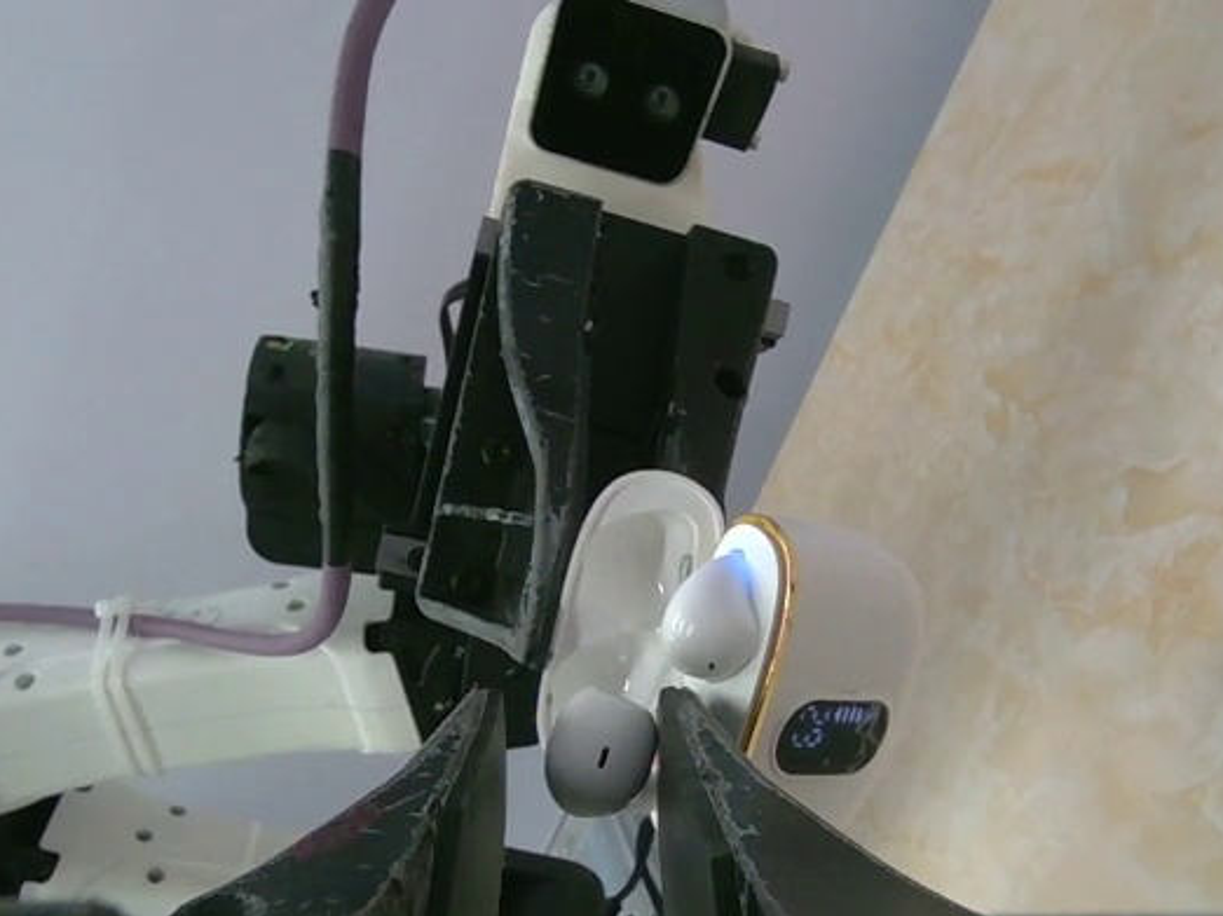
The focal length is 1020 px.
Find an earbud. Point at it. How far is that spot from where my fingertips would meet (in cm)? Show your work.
Where the fingertips would meet: pixel (585, 709), depth ≈ 14.9 cm
Earbud: pixel (593, 755), depth ≈ 13.8 cm
Ahead = object depth − fingertip depth = 13.8 − 14.9 = -1.1 cm
Right of the fingertips ≈ 0.1 cm
Down from the fingertips ≈ 0.5 cm
Distance = √(ahead² + right² + down²) = √((-1.1)² + 0.1² + 0.5²) = 1.2 cm
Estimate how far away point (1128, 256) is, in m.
0.446
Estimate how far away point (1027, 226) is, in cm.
52.2
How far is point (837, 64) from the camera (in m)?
0.681
